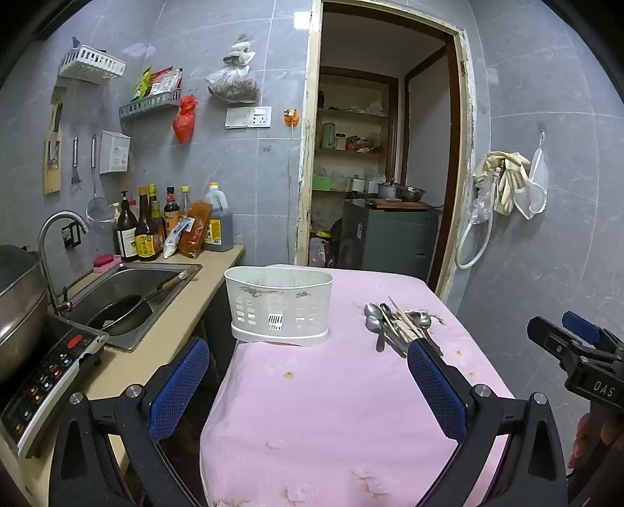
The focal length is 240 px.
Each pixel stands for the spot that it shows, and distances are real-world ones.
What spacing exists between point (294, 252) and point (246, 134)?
50.0 cm

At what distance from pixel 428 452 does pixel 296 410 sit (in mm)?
190

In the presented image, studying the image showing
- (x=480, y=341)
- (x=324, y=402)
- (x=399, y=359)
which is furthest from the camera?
(x=480, y=341)

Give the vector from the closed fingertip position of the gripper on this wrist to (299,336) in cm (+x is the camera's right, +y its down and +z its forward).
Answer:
(-1.5, 8.1, 28.9)

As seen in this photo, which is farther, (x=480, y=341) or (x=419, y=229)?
(x=419, y=229)

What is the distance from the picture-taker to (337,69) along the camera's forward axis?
1563mm

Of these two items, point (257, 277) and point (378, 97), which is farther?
point (378, 97)

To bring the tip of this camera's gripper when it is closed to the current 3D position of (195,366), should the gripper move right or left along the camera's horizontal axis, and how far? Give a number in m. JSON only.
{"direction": "left", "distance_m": 0.050}

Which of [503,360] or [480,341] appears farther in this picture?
[480,341]

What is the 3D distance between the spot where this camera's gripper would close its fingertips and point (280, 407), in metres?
0.23

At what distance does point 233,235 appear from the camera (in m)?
0.91

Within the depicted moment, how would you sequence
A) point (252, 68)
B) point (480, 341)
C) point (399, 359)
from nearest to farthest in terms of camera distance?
point (399, 359), point (252, 68), point (480, 341)

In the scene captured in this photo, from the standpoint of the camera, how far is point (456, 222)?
935 mm

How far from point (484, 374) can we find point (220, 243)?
86.2cm

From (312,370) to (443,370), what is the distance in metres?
0.32

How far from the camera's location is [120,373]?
0.924 feet

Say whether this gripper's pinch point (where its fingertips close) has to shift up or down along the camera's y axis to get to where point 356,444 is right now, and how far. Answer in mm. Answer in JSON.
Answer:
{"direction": "down", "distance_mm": 178}

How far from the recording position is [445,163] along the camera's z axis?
1.19m

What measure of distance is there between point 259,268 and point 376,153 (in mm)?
2017

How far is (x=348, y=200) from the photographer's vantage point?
64.54 inches

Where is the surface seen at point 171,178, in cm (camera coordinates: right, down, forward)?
(-55.1, -37.9, 80.2)

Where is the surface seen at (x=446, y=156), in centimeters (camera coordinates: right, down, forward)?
(84.6, -70.7, 116.8)

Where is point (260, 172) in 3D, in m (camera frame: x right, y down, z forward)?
(-0.175, -0.368, 0.824)

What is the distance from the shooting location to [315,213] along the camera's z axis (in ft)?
7.01

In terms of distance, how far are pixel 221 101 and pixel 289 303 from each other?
816 millimetres

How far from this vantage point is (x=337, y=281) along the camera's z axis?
64.9 centimetres

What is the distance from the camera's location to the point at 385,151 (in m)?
1.94
